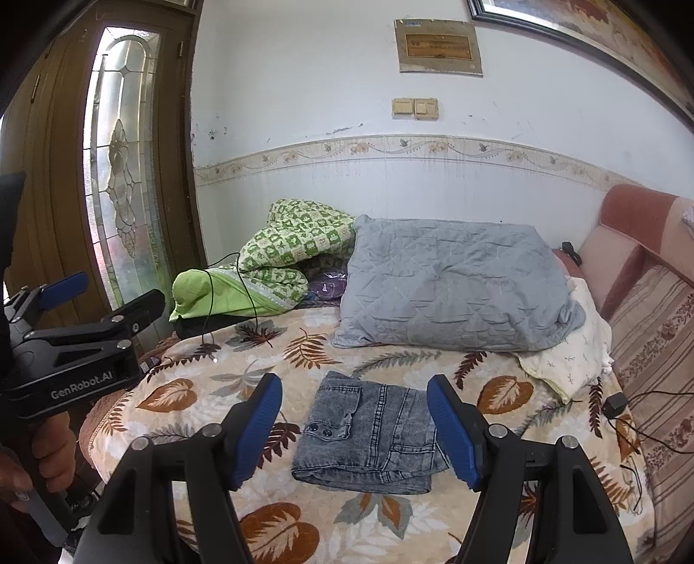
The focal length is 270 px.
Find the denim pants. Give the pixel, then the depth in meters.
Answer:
(369, 438), 0.378 meters

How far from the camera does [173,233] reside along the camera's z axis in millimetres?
1015

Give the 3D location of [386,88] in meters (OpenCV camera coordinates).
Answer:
(0.133, -0.838, 0.768)

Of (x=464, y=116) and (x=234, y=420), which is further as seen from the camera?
(x=464, y=116)

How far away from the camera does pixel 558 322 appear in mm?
502

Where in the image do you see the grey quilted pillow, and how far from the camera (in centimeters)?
(451, 291), 61.9 centimeters

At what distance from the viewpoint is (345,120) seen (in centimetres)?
87.1

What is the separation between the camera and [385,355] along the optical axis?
64.6 centimetres

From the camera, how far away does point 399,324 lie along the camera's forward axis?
63.6 centimetres

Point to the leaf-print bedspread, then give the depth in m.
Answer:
(303,347), 0.667 m

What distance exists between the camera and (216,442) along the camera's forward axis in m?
0.072

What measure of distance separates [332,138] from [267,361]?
867 mm

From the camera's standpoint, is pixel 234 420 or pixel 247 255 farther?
pixel 247 255

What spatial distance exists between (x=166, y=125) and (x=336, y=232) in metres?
1.012

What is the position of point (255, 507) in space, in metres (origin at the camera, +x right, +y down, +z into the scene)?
(-0.144, 0.304, 0.296)

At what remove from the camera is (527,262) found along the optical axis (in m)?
0.593

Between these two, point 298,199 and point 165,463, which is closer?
point 165,463

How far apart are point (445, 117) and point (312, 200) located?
64.1 centimetres

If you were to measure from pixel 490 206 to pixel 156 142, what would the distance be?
144.5 centimetres

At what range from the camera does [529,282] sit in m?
0.561
